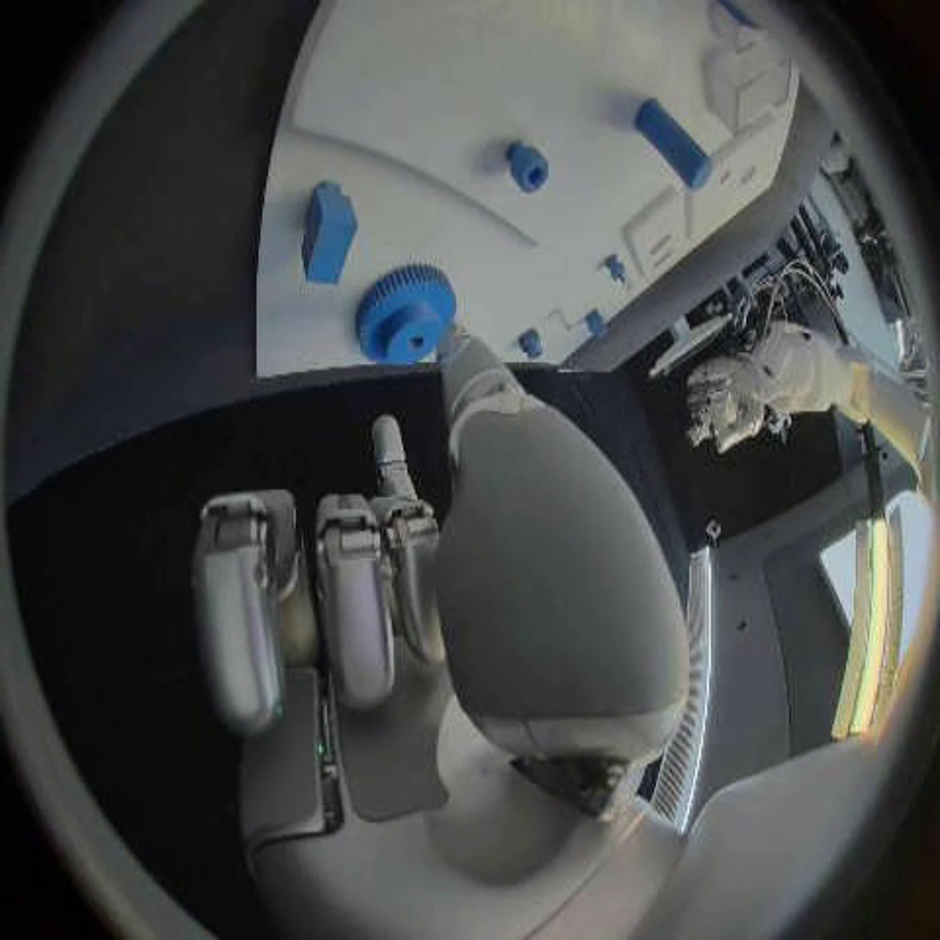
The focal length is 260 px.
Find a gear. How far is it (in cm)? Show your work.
Location: (408, 316)
Opposite edges: (405, 267), (405, 363)
Span in pixels = 363 − 267 = 96 px
True span ≈ 4.6 cm
Distance from the camera = focal length × true span ÷ span in pixels = 260 × 4.6 ÷ 96 = 12.5 cm
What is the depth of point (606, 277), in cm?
21.1
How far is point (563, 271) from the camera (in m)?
0.179
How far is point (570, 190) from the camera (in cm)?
10.4
